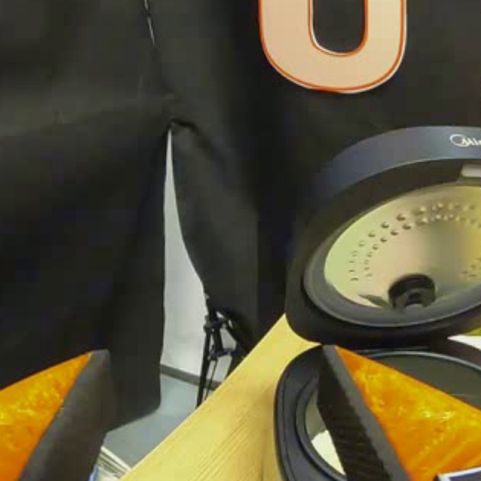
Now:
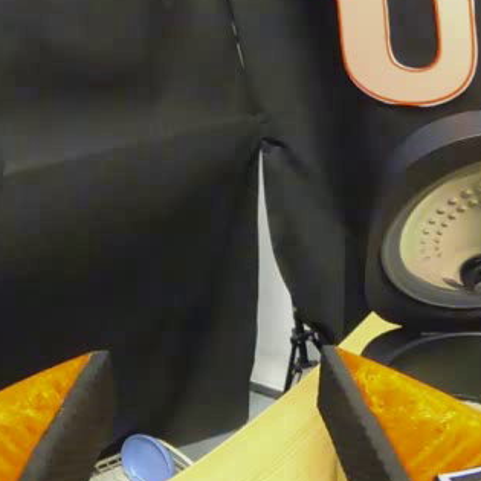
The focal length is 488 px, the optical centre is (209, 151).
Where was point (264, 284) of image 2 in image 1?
[172, 270]
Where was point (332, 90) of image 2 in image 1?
[248, 70]
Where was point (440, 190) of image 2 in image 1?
[376, 211]
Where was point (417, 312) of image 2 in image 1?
[337, 329]
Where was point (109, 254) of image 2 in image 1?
[5, 251]
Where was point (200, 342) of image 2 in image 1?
[109, 334]
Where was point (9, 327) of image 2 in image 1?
out of view
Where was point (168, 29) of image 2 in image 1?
[73, 4]
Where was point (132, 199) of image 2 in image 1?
[28, 191]
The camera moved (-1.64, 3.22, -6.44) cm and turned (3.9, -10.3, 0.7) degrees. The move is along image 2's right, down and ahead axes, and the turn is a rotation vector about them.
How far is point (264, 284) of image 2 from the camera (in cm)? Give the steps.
Match in image 1: (172, 270)
Lens distortion: too large to triangulate
Estimated depth ≈ 136.7 cm
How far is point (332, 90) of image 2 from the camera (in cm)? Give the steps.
Match in image 1: (248, 70)
Lens distortion: too large to triangulate
Estimated depth ≈ 109.4 cm
